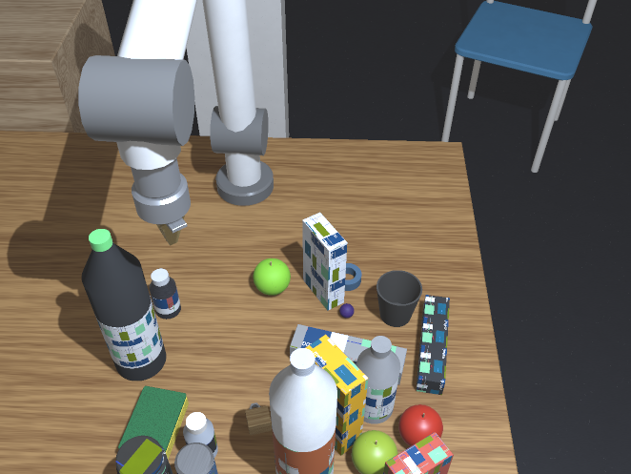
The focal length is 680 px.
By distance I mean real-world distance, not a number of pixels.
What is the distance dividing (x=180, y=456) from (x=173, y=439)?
151mm

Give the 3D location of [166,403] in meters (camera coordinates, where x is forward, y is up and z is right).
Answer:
(1.076, -0.267, -0.239)

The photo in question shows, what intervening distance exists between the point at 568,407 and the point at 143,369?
1397 millimetres

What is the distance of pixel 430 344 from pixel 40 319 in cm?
70.4

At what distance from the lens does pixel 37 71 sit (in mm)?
1863

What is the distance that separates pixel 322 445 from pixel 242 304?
16.38 inches

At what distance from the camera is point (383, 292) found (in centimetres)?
122.4

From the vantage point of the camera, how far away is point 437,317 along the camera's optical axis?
46.76 inches

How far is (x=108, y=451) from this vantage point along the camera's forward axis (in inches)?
41.45

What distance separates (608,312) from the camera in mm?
2253

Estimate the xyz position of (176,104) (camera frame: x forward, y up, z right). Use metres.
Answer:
(0.723, 0.142, -0.148)

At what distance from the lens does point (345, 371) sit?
939 mm

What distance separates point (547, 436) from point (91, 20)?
187.4 centimetres

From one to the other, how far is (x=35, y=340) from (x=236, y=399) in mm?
387

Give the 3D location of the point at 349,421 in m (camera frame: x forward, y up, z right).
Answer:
(0.984, -0.269, 0.049)

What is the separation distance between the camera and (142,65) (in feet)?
2.367

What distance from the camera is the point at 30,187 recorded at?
4.837ft

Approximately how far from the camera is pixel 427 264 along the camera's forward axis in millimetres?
1323
